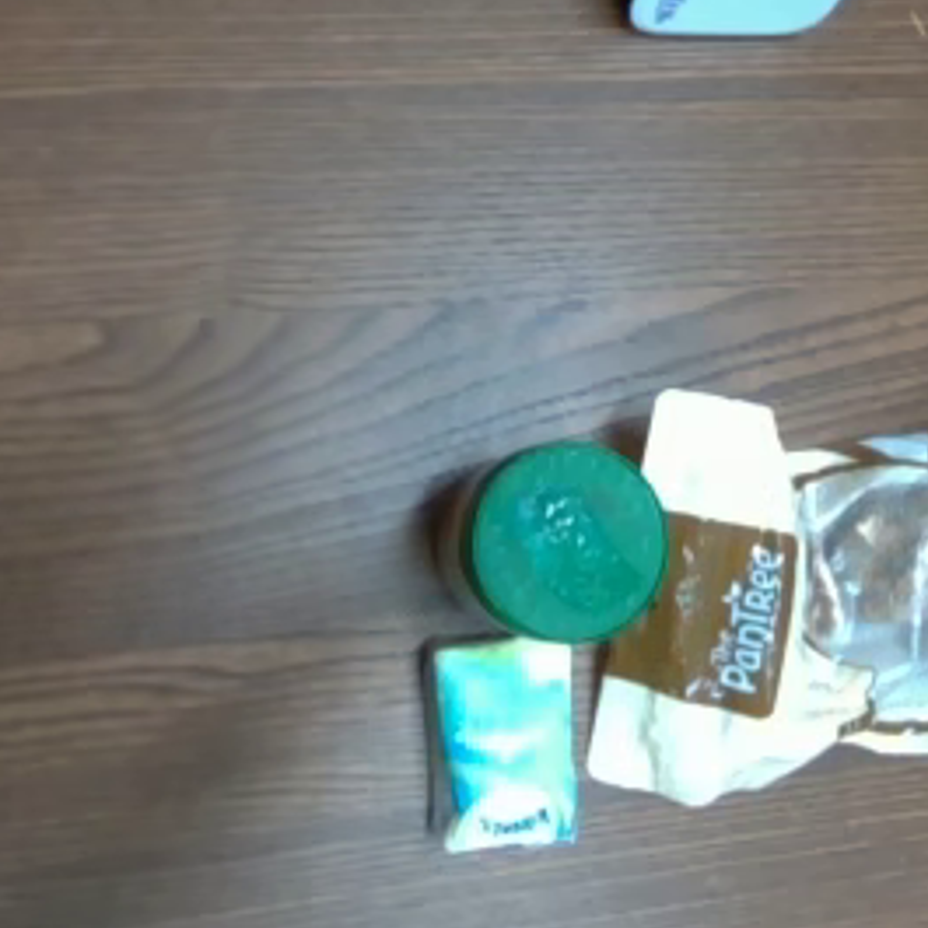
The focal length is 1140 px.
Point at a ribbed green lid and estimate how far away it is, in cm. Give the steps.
Position in the image: (562, 527)
Endpoints: (565, 442), (565, 639)
Apparent span = 639 - 442 = 197 px
True span ≈ 6.3 cm
Depth = focal length * true span / apparent span = 1140 * 6.3 / 197 = 36.5 cm
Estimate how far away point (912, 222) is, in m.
0.50
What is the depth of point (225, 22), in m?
0.45
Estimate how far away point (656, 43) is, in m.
0.48
